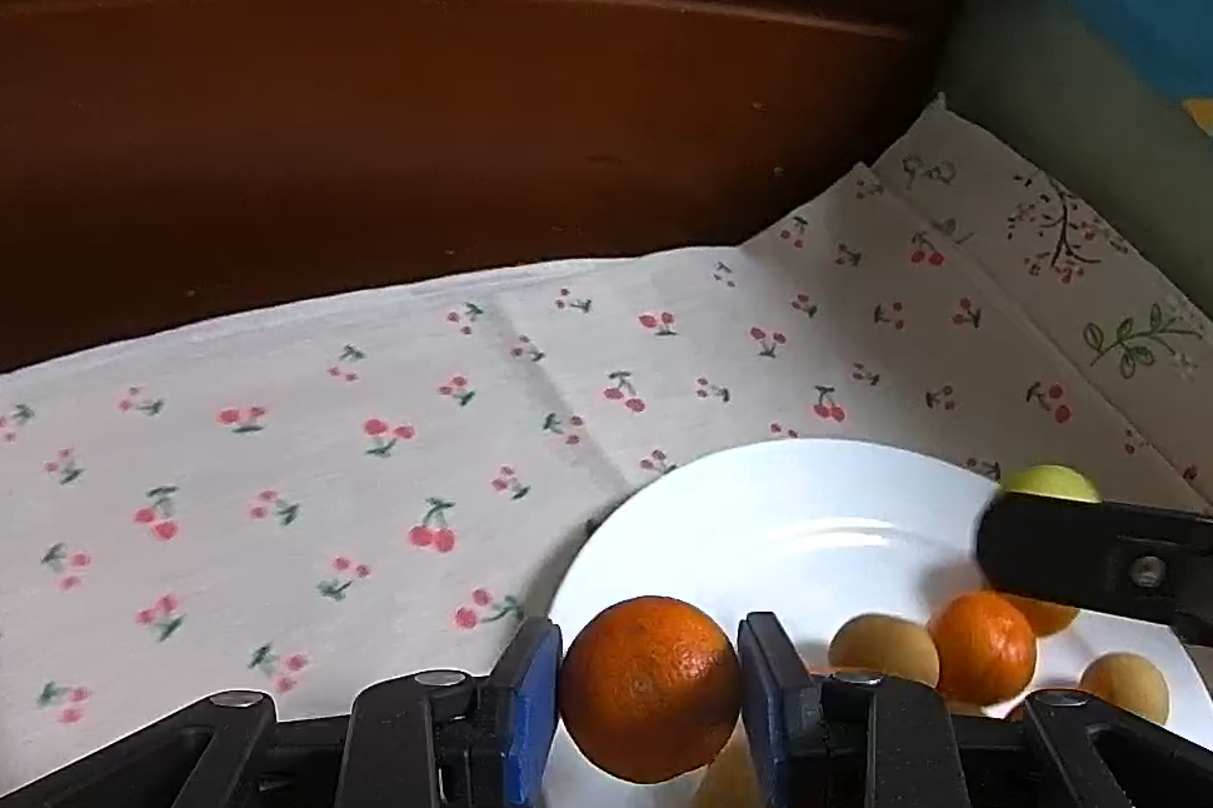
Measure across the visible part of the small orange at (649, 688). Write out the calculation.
Actual size: about 2.9 cm
Endpoints: (649, 597), (649, 782)
Size in the image = 782 - 597 = 185 px
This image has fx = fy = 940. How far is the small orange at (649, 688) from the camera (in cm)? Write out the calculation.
Distance from the camera = focal length * actual size / size in the image = 940 * 2.9 / 185 = 14.7 cm
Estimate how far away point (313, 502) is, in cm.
24.1
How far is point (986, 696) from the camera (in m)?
0.22
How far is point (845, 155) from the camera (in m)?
0.40
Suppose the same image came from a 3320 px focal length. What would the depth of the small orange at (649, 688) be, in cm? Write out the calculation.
Distance from the camera = focal length * actual size / size in the image = 3320 * 2.9 / 185 = 52.0 cm
